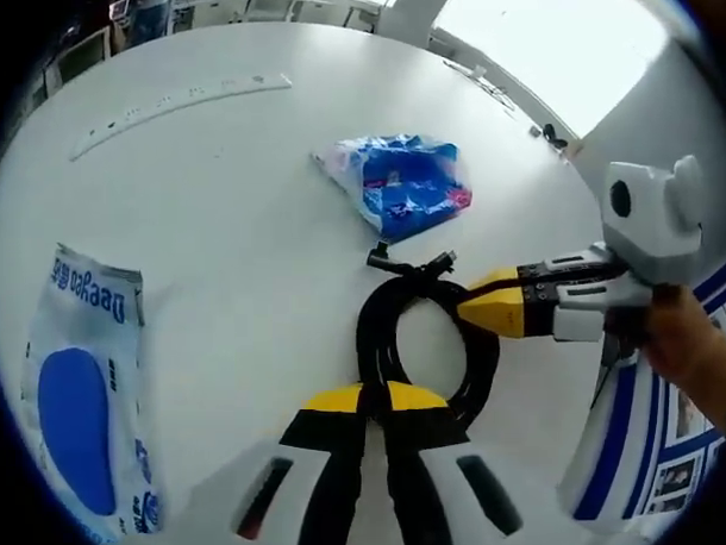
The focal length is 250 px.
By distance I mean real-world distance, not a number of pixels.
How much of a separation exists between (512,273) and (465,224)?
88mm

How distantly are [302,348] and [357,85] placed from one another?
1.218 feet

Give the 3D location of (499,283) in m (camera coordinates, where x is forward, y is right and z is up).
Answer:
(0.153, 0.093, -0.008)

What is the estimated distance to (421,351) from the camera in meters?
0.150

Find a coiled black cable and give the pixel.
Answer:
[426,336]

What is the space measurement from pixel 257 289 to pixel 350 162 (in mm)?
105

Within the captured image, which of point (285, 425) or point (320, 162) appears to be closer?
point (285, 425)

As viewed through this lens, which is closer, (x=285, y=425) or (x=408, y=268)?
(x=285, y=425)

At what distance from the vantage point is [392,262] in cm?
15.8

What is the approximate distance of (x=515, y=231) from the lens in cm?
26.5

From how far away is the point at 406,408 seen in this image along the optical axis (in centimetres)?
8.4

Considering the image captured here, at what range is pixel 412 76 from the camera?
17.28 inches

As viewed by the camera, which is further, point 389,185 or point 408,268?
point 389,185

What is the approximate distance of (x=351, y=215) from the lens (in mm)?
179

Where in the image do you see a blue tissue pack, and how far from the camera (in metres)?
(401,181), 0.203 metres

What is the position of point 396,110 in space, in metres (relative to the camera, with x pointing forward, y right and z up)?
(0.299, 0.045, 0.230)

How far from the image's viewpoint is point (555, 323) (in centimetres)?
11.2

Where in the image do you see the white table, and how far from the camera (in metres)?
[225, 205], 0.147 metres

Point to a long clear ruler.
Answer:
(177,107)

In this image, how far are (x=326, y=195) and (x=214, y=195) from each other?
0.083 m

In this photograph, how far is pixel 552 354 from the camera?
0.650 feet
